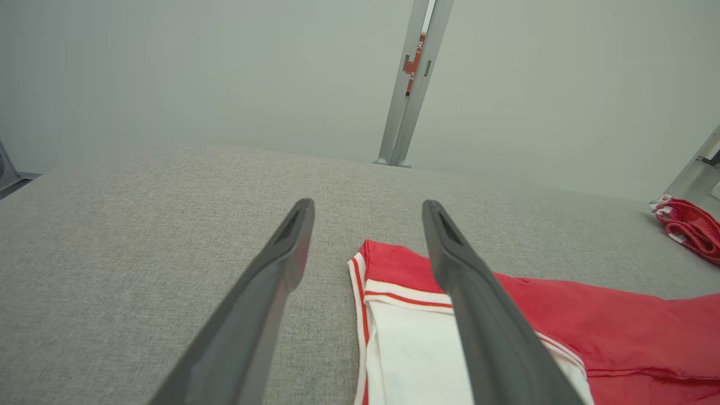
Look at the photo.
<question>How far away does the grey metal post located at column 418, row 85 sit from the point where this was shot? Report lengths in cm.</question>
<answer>65.7 centimetres</answer>
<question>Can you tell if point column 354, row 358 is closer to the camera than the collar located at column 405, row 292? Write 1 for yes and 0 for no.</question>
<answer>1</answer>
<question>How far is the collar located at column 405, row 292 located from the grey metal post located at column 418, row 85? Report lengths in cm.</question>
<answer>57.4 centimetres</answer>
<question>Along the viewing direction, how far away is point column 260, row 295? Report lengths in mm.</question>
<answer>67 millimetres</answer>
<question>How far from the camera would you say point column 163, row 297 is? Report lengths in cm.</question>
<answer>18.6 centimetres</answer>
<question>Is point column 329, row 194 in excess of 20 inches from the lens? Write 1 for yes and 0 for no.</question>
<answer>0</answer>
